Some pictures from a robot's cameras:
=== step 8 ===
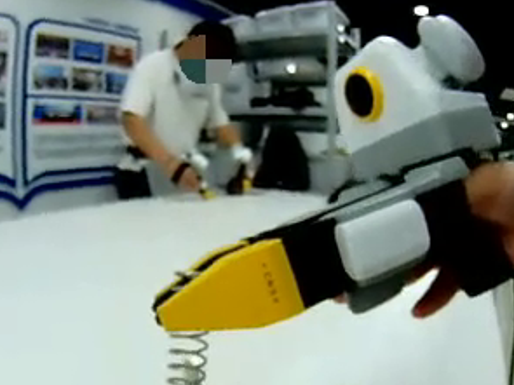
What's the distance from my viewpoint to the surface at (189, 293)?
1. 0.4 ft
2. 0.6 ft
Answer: 1
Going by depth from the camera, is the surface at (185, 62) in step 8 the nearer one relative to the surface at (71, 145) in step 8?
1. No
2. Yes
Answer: 2
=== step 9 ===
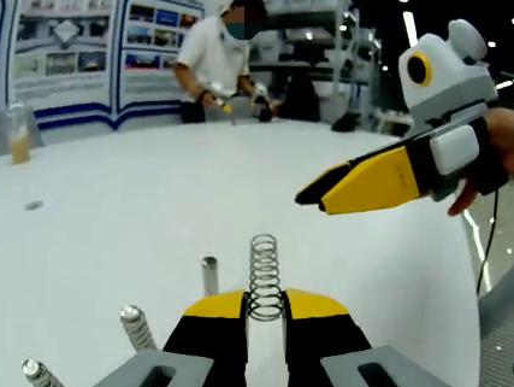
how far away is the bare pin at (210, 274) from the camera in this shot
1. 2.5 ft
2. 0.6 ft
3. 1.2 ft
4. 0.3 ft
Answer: 2
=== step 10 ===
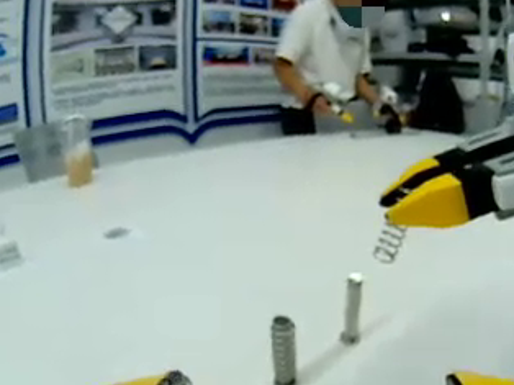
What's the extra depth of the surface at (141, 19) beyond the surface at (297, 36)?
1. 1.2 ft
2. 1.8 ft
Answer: 2
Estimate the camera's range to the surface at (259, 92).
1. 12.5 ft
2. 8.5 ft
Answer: 2
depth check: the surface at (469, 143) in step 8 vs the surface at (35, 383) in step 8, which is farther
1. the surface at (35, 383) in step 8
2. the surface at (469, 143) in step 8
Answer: 1
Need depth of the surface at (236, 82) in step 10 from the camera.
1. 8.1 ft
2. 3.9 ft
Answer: 1
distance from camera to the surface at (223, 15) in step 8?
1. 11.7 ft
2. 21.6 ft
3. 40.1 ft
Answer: 1
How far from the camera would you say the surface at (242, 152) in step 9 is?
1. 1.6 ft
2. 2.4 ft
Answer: 2
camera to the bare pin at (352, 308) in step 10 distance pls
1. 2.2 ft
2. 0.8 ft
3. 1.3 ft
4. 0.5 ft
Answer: 2
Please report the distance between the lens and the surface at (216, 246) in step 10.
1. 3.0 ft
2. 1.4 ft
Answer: 2
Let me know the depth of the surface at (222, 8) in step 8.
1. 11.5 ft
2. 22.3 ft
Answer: 1
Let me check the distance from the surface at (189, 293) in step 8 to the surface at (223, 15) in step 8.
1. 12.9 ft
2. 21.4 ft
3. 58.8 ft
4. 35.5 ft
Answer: 1
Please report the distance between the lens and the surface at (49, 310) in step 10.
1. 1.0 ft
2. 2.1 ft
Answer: 1
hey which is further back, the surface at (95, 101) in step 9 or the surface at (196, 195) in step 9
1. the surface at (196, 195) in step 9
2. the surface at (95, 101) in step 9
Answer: 2
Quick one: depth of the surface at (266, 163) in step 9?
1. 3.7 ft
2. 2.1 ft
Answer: 2
